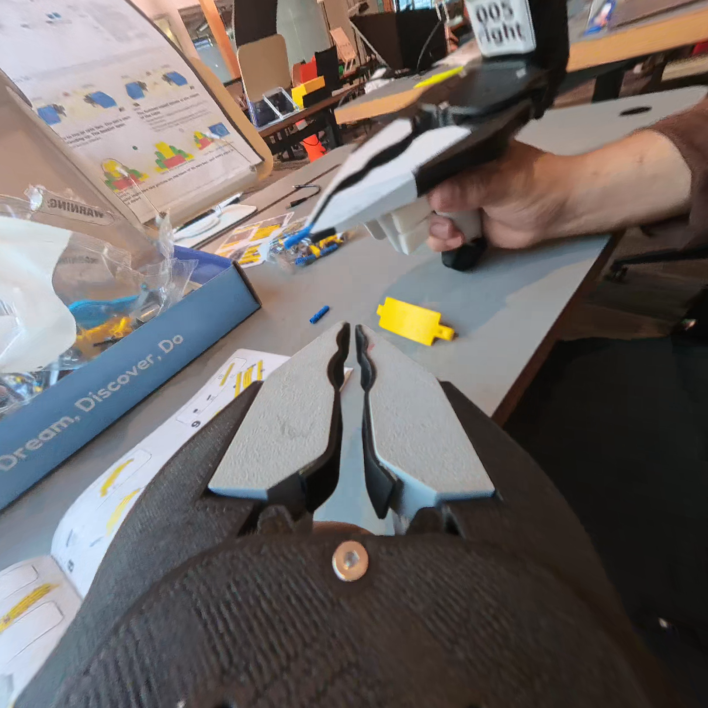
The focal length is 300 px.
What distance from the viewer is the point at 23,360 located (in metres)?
0.202

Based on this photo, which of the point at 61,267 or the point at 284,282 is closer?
the point at 61,267

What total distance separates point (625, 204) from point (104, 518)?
0.401m

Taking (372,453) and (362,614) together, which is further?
(372,453)

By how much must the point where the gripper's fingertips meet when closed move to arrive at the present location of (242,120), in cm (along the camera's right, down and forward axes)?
(-21.6, -43.8, 42.3)

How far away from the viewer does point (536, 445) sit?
25.0cm

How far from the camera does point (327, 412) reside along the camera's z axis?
84mm

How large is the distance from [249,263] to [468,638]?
45.8cm

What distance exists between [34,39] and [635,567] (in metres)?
0.923

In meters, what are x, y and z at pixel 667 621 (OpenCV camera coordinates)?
(0.173, 0.148, 0.164)

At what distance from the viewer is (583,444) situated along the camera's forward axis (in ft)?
0.773

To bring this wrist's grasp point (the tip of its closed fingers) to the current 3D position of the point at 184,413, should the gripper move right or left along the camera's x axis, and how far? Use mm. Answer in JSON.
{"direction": "left", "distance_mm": 135}

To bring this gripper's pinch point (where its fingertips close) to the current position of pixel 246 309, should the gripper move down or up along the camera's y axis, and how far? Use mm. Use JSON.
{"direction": "up", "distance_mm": 32}

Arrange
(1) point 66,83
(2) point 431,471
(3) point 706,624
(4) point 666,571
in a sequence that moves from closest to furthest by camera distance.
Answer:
(2) point 431,471, (3) point 706,624, (4) point 666,571, (1) point 66,83

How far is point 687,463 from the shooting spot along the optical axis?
19.8 cm

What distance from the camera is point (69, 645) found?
44mm

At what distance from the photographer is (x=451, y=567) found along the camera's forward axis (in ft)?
0.161

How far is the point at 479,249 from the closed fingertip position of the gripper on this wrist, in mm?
163

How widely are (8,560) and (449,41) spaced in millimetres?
1432

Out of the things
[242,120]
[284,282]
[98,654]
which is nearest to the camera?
[98,654]

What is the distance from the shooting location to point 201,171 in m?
0.523

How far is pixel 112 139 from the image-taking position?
0.462 metres

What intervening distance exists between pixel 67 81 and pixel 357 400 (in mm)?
662

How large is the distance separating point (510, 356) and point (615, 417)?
0.408 ft

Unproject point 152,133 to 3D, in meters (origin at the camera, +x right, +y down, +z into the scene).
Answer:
(-0.334, -0.365, 0.492)

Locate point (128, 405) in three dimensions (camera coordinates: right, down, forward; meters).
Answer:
(-0.199, 0.046, 0.262)

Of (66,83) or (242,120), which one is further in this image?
(242,120)
